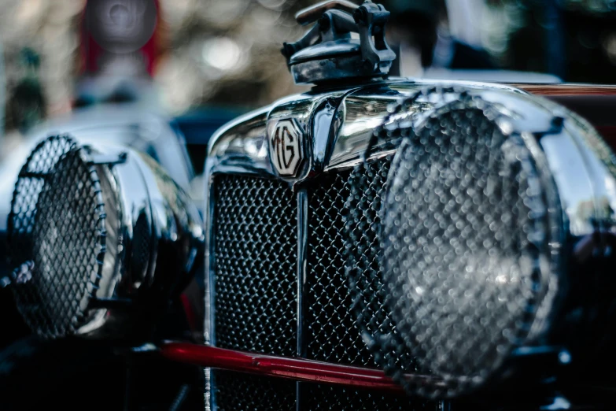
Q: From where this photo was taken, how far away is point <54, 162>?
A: 116.2 cm.
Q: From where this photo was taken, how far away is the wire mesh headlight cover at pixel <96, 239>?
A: 110.7 cm.
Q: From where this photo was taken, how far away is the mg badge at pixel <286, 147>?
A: 108.2 cm.
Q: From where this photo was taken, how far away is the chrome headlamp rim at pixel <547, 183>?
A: 82.8 cm.
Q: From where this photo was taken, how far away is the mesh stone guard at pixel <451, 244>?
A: 89.1 cm.
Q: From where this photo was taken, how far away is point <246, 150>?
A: 114.7 cm.
